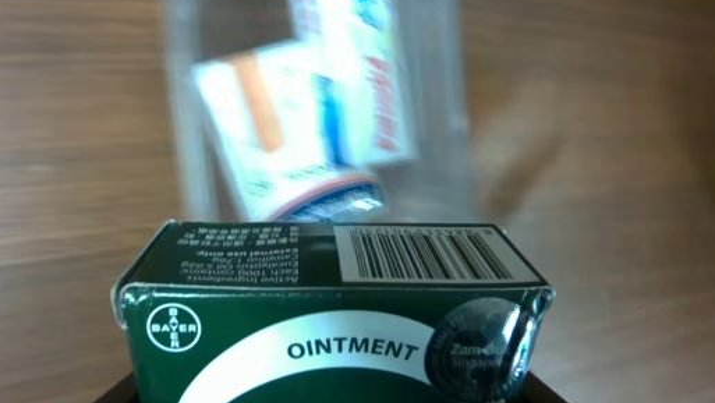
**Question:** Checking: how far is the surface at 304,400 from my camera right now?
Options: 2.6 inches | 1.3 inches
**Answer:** 2.6 inches

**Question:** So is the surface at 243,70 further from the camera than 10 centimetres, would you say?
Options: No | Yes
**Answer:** Yes

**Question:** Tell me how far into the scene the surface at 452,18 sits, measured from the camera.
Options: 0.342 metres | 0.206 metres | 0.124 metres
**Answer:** 0.342 metres

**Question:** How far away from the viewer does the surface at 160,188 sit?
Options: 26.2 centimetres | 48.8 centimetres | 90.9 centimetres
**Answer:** 26.2 centimetres

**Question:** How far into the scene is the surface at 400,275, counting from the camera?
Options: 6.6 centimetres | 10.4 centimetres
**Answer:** 6.6 centimetres

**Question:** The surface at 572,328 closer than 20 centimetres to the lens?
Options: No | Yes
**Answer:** No

